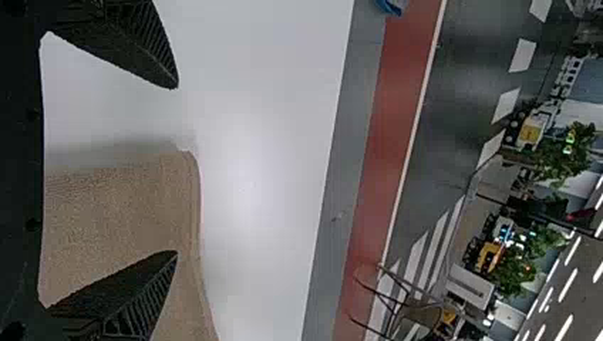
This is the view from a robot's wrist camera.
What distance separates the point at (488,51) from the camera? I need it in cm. Roughly 409.1 centimeters.
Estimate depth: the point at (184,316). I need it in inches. Roughly 15.0 inches.
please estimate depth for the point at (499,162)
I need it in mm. Roughly 7755 millimeters.
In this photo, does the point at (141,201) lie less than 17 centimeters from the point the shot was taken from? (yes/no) No.
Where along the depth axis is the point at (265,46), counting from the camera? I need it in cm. Roughly 34.8 centimeters.
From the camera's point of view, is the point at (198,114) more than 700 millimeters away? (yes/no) No.
